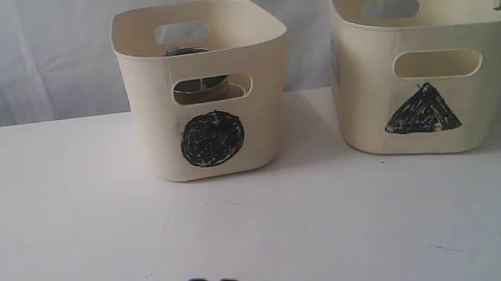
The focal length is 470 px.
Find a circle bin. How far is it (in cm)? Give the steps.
Location: (199, 134)
Edge pixels: (129, 99), (283, 77)
Size in the image = √((283 - 129)² + (99 - 77)²) = 156 px
True size ≈ 15.9 cm
Distance from the camera = focal length · true size / size in the image = 470 · 15.9 / 156 = 47.9 cm
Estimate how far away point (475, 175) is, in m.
0.486
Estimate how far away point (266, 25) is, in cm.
55.3
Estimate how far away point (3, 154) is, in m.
0.632
